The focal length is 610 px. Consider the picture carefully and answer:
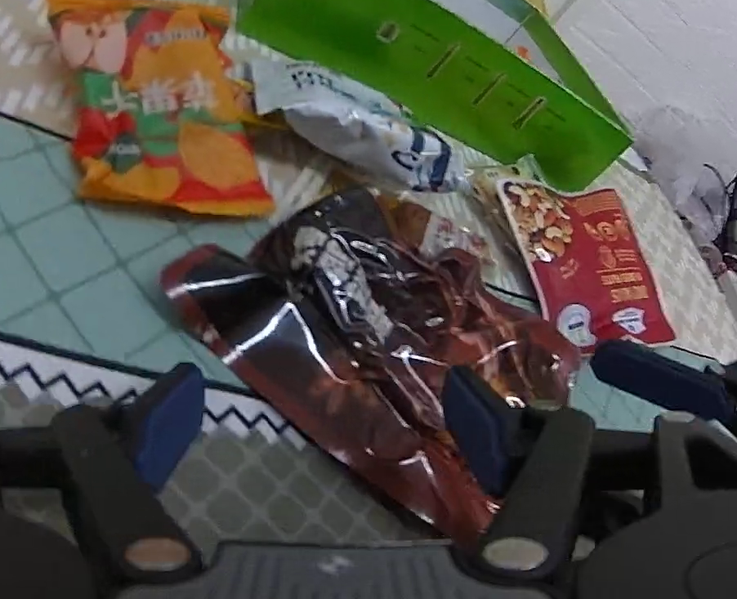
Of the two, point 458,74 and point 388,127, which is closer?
point 388,127

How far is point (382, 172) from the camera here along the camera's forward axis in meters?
0.249

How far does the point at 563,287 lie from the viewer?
312mm

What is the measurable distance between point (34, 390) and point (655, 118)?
1.239 m

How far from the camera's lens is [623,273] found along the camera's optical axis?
13.52 inches

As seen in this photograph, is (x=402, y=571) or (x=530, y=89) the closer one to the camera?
(x=402, y=571)

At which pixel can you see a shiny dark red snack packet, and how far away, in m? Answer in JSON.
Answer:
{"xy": [377, 338], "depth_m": 0.192}

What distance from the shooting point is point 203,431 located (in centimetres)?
15.7

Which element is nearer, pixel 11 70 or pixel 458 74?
pixel 11 70

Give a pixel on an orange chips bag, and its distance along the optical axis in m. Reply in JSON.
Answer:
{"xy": [158, 111], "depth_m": 0.195}

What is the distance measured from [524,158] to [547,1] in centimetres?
65.9

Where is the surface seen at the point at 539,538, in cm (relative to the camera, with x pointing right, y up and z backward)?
(2.0, -2.9, -6.6)

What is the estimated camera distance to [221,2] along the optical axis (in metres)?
0.304

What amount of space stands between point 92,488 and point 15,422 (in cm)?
7.3

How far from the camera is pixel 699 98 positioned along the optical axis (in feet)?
3.546

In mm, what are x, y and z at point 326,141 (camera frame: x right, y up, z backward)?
(-17, 63, -237)

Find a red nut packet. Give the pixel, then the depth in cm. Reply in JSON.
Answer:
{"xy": [591, 274], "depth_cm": 32.8}

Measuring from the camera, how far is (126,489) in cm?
7.3

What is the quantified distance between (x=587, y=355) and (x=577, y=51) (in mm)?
836

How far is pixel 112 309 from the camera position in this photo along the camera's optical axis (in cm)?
16.2

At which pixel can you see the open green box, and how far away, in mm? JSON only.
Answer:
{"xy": [426, 70], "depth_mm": 326}

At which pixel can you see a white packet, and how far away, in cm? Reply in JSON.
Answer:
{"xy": [361, 119], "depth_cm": 23.7}
